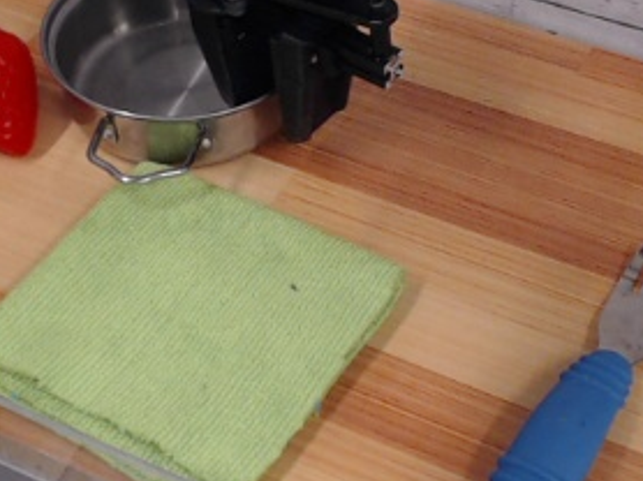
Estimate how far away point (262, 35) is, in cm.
49.5
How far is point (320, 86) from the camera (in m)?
0.459
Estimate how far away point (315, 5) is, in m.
0.436
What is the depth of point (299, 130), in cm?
48.1
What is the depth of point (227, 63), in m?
0.486
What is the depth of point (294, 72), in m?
0.457
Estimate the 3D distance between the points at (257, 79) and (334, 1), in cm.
7.7
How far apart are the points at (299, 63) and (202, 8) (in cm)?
4.2
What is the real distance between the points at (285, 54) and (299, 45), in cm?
0.9
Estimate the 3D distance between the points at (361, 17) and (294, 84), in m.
0.043
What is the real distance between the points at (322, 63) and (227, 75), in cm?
4.8
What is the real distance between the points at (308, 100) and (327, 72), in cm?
1.2
